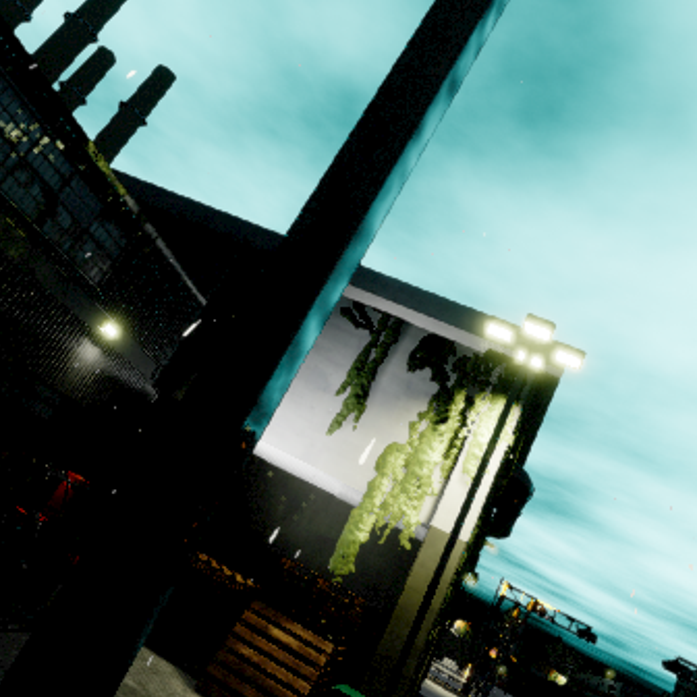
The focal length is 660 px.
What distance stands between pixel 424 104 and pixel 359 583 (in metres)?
20.7

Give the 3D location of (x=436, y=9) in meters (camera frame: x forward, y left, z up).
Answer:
(2.14, -0.30, 1.16)

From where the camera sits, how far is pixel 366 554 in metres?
21.4

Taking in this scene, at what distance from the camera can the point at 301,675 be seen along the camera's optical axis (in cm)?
1404

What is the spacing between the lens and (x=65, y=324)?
14970mm

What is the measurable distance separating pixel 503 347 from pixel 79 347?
35.2 feet

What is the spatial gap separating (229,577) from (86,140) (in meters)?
10.3

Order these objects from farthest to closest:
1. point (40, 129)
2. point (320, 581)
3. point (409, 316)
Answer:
point (409, 316)
point (320, 581)
point (40, 129)

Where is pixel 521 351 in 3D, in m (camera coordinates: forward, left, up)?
(17.17, -4.53, 0.01)

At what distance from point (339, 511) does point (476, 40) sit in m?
20.8

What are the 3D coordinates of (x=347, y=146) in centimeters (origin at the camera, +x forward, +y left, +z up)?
(196, 0, 62)

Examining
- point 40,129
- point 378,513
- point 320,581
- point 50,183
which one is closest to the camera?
point 40,129

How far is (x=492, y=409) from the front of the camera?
1789 cm

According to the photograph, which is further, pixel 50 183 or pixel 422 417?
pixel 422 417

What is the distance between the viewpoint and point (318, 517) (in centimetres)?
2207

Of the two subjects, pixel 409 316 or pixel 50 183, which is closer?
pixel 50 183

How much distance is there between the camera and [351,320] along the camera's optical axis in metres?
20.1

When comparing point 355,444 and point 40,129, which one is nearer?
point 40,129

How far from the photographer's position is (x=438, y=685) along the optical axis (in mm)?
48225

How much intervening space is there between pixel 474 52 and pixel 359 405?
1697 centimetres

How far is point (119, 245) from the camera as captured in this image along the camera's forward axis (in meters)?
15.6

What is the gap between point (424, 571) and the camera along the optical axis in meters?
16.7

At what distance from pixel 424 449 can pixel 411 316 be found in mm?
3799
